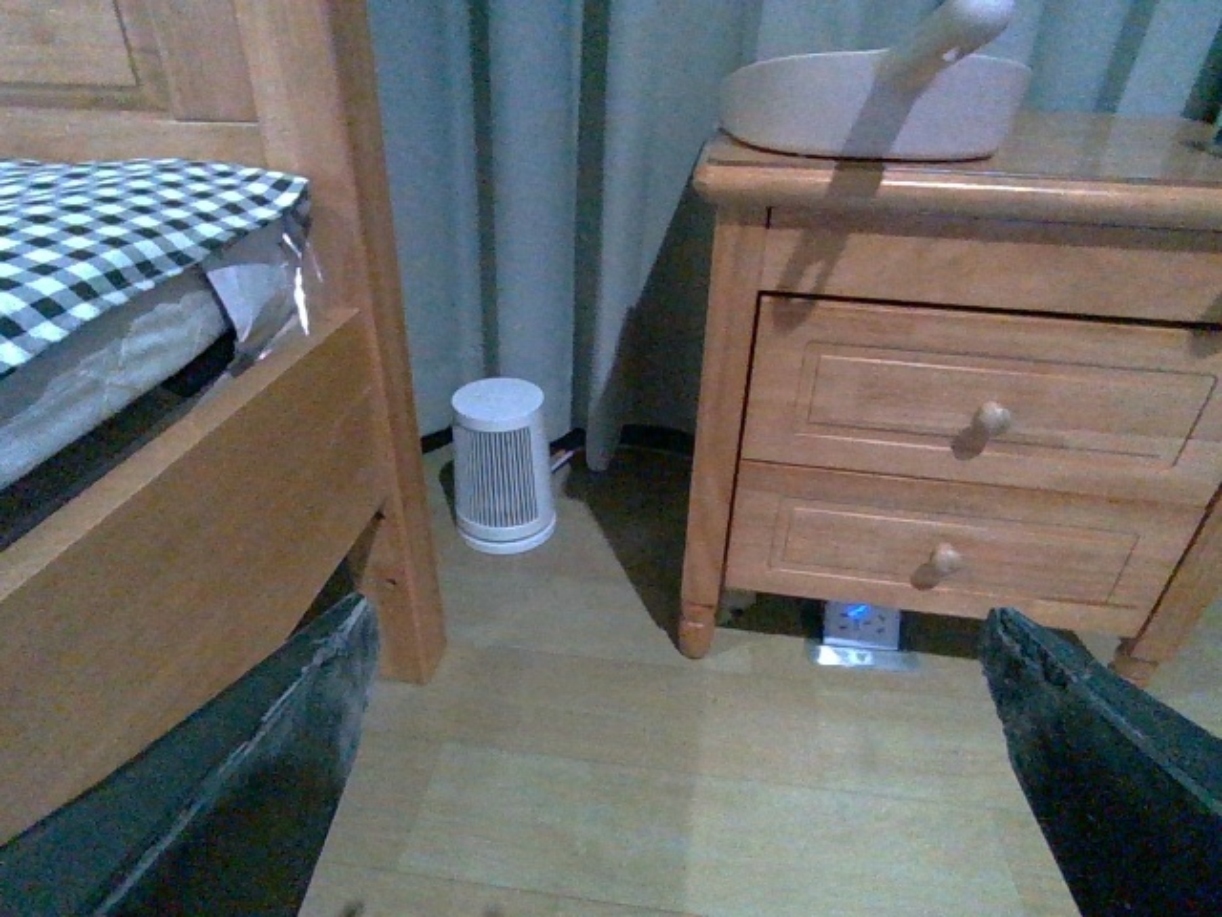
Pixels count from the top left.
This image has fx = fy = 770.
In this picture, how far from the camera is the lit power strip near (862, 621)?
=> 78.1 centimeters
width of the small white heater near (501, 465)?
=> 11.6 centimeters
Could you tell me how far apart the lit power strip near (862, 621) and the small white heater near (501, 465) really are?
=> 43.6 centimeters
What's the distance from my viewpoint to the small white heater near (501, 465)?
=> 90.1 centimeters
